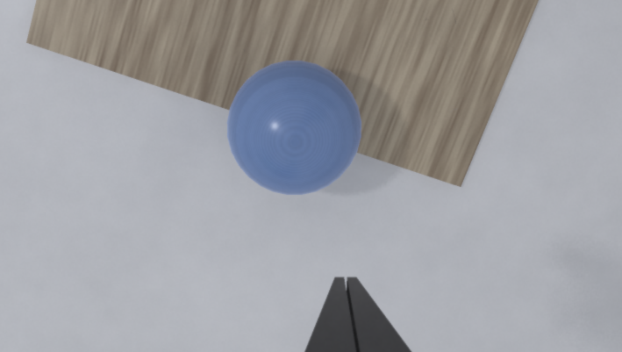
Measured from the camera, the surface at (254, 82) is 29.7 centimeters away.
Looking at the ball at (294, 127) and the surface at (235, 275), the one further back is the surface at (235, 275).
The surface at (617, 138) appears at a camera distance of 36.2 centimeters.
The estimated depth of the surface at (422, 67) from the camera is 34.4 centimeters.
